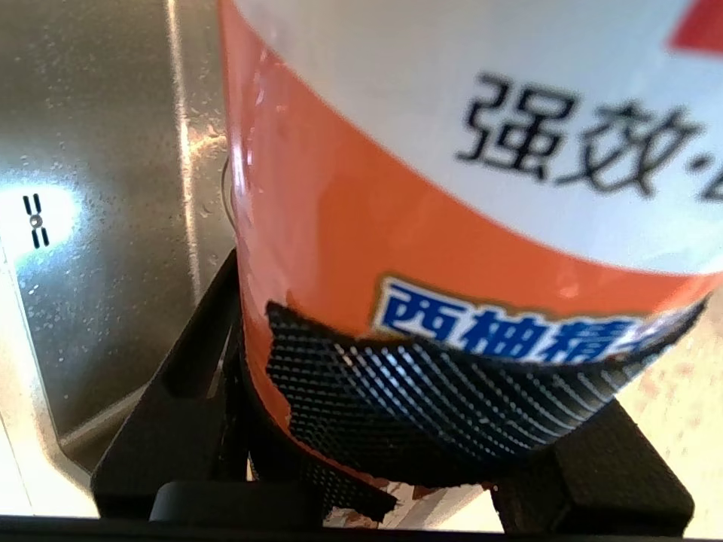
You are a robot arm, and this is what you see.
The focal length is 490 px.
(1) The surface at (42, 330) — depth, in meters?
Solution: About 0.451 meters.
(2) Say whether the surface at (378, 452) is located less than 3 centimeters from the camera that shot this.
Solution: No.
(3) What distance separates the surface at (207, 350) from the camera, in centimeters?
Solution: About 9.1 centimeters.
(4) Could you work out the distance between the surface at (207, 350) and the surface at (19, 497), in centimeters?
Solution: About 69.0 centimeters.
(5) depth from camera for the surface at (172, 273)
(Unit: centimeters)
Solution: About 57.9 centimeters.
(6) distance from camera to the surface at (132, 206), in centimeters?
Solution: About 50.8 centimeters.
